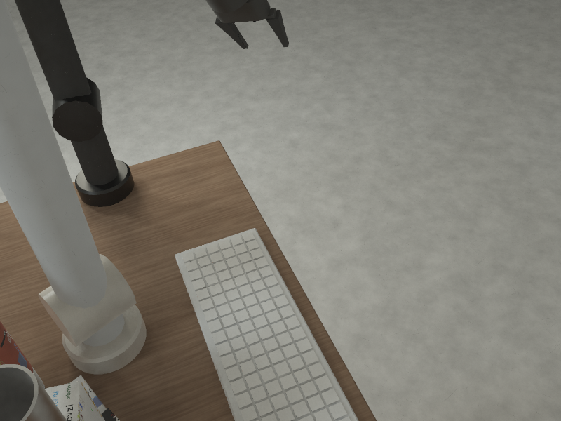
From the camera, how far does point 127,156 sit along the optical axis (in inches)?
80.77

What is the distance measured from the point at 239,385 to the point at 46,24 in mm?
529

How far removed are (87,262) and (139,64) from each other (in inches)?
83.80

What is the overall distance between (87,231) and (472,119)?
1804mm

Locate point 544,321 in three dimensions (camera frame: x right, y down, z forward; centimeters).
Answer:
(68.5, 28.7, 143.8)

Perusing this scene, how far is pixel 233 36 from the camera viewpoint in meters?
0.85

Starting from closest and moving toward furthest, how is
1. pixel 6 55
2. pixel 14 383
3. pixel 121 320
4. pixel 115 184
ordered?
pixel 6 55 → pixel 14 383 → pixel 121 320 → pixel 115 184

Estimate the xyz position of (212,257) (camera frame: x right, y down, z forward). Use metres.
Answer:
(-0.100, 0.069, 0.818)

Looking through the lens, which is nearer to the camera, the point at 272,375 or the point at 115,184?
the point at 272,375

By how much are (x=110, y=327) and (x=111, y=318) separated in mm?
23

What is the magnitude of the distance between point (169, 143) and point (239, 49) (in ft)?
2.43

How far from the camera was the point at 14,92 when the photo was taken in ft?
1.39

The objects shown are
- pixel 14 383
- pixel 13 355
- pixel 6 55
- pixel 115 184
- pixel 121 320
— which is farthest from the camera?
pixel 115 184

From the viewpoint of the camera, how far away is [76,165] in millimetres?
2030

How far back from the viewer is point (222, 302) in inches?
29.84

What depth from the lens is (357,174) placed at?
1900 millimetres

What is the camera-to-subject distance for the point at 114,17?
2.93m

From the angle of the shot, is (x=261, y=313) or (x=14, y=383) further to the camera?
(x=261, y=313)

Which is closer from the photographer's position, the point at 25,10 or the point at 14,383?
the point at 14,383

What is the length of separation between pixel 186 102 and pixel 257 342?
1.73 metres

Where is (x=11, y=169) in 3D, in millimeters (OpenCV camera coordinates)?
(-228, -35, 470)

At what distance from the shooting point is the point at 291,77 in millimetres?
2383

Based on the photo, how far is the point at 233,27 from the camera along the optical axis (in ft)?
2.74
